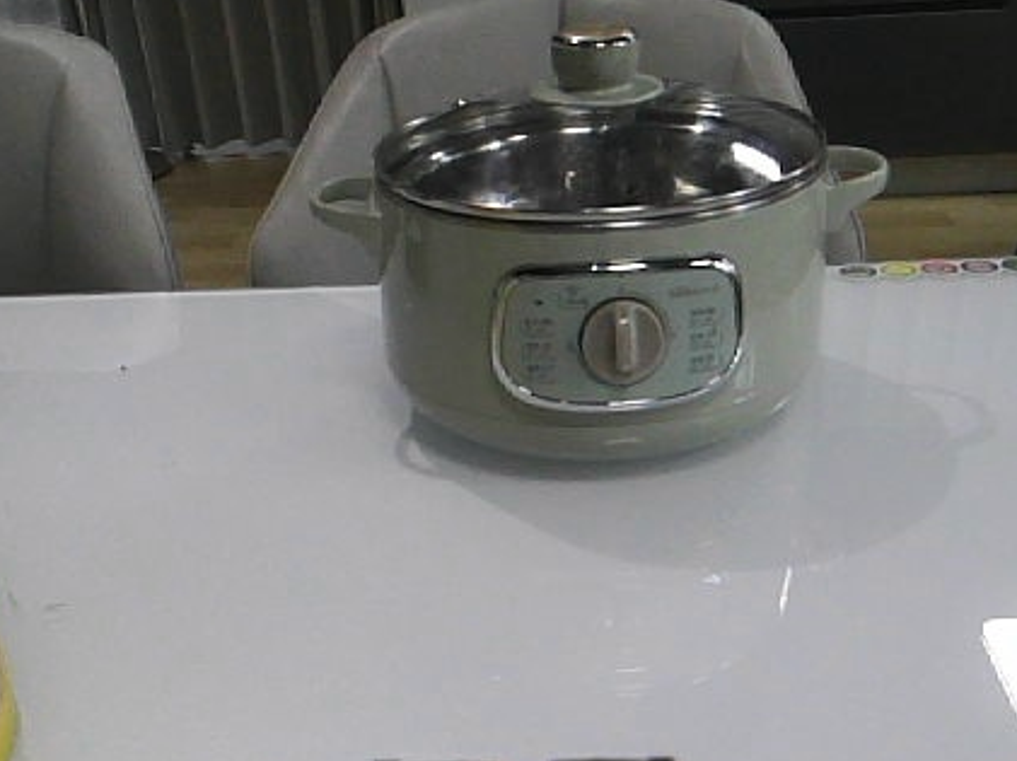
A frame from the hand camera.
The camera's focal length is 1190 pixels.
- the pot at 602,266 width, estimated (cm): 25.4
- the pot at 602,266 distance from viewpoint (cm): 53.7
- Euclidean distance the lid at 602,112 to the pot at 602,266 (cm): 11.1
